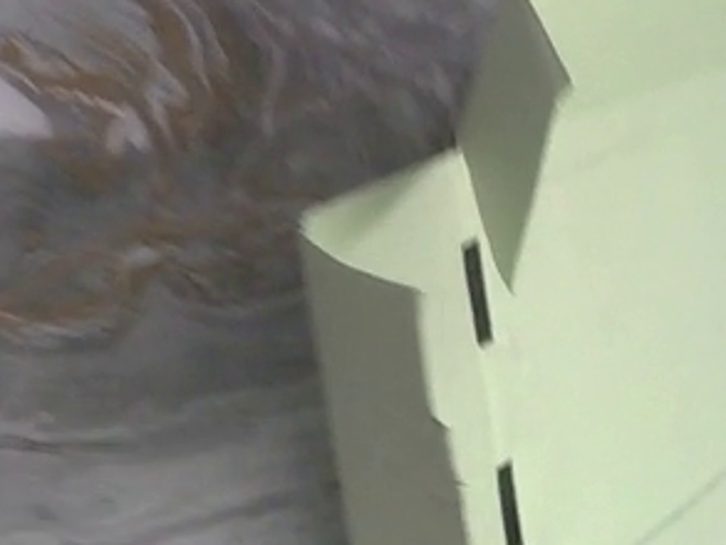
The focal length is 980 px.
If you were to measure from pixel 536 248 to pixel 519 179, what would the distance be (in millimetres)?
46

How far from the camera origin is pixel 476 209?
0.180 metres

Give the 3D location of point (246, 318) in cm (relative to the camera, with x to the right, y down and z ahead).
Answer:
(-2.2, 0.8, 17.9)

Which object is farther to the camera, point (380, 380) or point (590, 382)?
point (590, 382)

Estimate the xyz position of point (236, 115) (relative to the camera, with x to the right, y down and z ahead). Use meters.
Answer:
(-0.024, -0.030, 0.186)

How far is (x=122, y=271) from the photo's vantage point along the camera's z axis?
0.547 feet

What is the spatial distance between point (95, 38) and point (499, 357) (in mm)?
98

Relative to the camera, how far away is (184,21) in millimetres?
183

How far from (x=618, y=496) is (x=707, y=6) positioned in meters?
0.110

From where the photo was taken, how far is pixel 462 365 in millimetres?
183

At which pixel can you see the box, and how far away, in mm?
(677, 298), 237 mm

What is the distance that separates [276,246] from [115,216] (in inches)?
1.28

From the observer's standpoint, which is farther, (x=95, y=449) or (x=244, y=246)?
(x=244, y=246)

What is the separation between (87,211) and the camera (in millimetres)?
165

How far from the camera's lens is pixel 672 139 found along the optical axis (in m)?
0.230

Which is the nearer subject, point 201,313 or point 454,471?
point 454,471

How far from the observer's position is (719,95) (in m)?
0.240

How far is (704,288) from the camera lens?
0.244 metres
